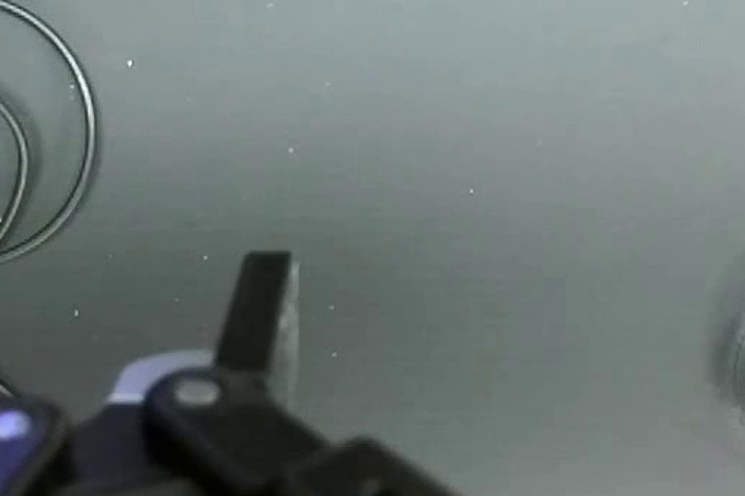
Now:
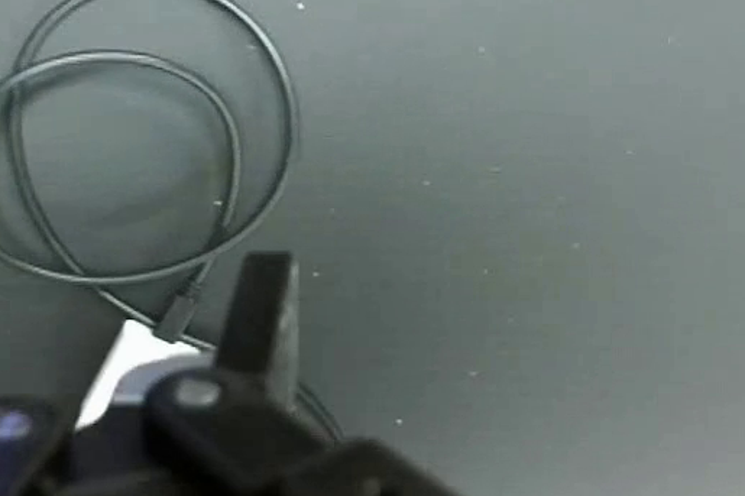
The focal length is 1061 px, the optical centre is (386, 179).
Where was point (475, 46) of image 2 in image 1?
[284, 145]
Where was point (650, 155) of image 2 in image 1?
[426, 290]
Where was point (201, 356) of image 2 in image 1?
out of view
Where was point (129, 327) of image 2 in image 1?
out of view
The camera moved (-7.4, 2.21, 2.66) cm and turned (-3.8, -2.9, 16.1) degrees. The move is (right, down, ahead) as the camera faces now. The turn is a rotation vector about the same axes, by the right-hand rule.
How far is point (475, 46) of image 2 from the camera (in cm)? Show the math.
Same point in image 1: (284, 145)
Lens distortion: small
Without the rotation = (284, 145) rotated by (3.8, 2.9, -16.1) degrees = (322, 98)
Shift in x = 322 - 475 = -153 px
Pixels from centre = 322 - 386 = -64 px
Depth = (focal length * move right - pixels from centre * move ahead) / shift = (1061 * (-7.4) - (-64) * 2.66) / (-153) = (-7851.4 - (-170.24)) / (-153) = -7681.16 / (-153) = 50.2 cm
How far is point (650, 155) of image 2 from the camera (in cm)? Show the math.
Same point in image 1: (426, 290)
Lens distortion: small
Without the rotation = (426, 290) rotated by (3.8, 2.9, -16.1) degrees = (498, 198)
Shift in x = 498 - 650 = -152 px
Pixels from centre = 498 - 386 = 112 px
Depth = (focal length * move right - pixels from centre * move ahead) / shift = (1061 * (-7.4) - 112 * 2.66) / (-152) = (-7851.4 - 297.92) / (-152) = -8149.32 / (-152) = 53.6 cm
